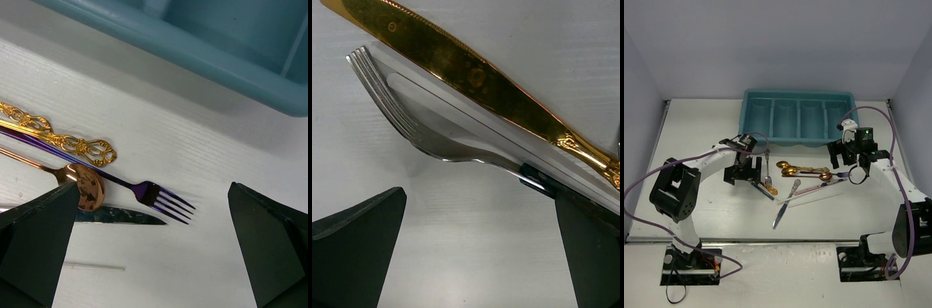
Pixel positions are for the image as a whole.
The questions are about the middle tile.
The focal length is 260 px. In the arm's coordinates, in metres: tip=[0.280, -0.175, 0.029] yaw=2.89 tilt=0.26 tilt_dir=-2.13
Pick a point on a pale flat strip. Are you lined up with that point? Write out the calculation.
Pale flat strip: pixel (479, 132)
Going straight down, the gripper lands at: (478, 179)
Offset right in the picture ~ 0.002 m
Offset up in the picture ~ 0.033 m
Picture right, in the arm's axes = (cos(yaw), sin(yaw)) = (cos(2.89), sin(2.89)) = (-0.969, 0.249)
Picture up, in the arm's axes = (-sin(yaw), cos(yaw)) = (-0.249, -0.969)
Move = offset right * picture right + offset up * picture up = 0.002 * (-0.969, 0.249) + 0.033 * (-0.249, -0.969) = (-0.010, -0.031) m
Goal = tip + move = (0.280, -0.175) + (-0.010, -0.031) = (0.270, -0.206) m
Distance to move = sqrt((-0.010)**2 + (-0.031)**2) = 0.033 m
Lined up (within 0.02 m)? 0.033 >= 0.02, so no
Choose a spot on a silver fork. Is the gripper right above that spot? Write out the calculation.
Silver fork: pixel (412, 129)
Going straight down, the gripper lands at: (478, 179)
Offset right in the picture ~ -0.033 m
Offset up in the picture ~ 0.036 m
Picture right, in the arm's axes = (cos(yaw), sin(yaw)) = (cos(2.89), sin(2.89)) = (-0.969, 0.249)
Picture up, in the arm's axes = (-sin(yaw), cos(yaw)) = (-0.249, -0.969)
Move = offset right * picture right + offset up * picture up = -0.033 * (-0.969, 0.249) + 0.036 * (-0.249, -0.969) = (0.023, -0.043) m
Goal = tip + move = (0.280, -0.175) + (0.023, -0.043) = (0.303, -0.218) m
Distance to move = sqrt(0.023**2 + (-0.043)**2) = 0.049 m
Lined up (within 0.02 m)? 0.049 >= 0.02, so no
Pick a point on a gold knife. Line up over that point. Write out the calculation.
Gold knife: pixel (478, 79)
Going straight down, the gripper lands at: (478, 179)
Offset right in the picture ~ 0.002 m
Offset up in the picture ~ 0.062 m
Picture right, in the arm's axes = (cos(yaw), sin(yaw)) = (cos(2.89), sin(2.89)) = (-0.969, 0.249)
Picture up, in the arm's axes = (-sin(yaw), cos(yaw)) = (-0.249, -0.969)
Move = offset right * picture right + offset up * picture up = 0.002 * (-0.969, 0.249) + 0.062 * (-0.249, -0.969) = (-0.017, -0.060) m
Goal = tip + move = (0.280, -0.175) + (-0.017, -0.060) = (0.263, -0.235) m
Distance to move = sqrt((-0.017)**2 + (-0.060)**2) = 0.062 m
Already lined up (within 0.02 m)? 0.062 >= 0.02, so no
